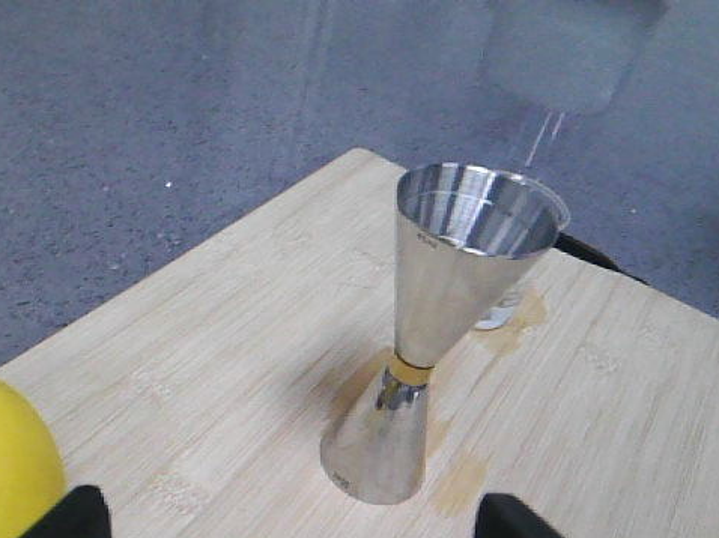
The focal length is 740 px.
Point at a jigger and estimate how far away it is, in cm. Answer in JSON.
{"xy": [474, 226], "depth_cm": 22.9}
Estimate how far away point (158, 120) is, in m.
0.486
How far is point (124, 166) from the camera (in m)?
0.439
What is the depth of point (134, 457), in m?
0.267
